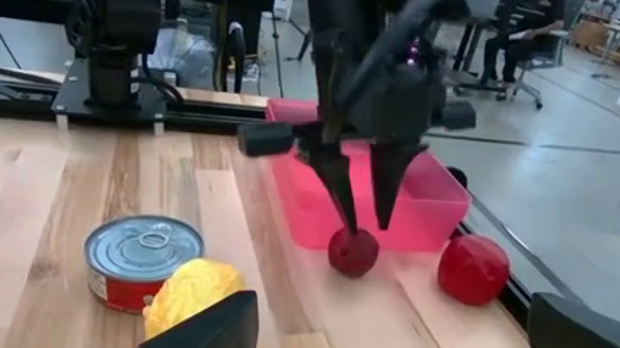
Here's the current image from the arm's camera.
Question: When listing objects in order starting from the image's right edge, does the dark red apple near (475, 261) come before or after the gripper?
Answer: before

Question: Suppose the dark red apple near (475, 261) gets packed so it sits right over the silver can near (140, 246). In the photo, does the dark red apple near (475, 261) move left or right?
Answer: left

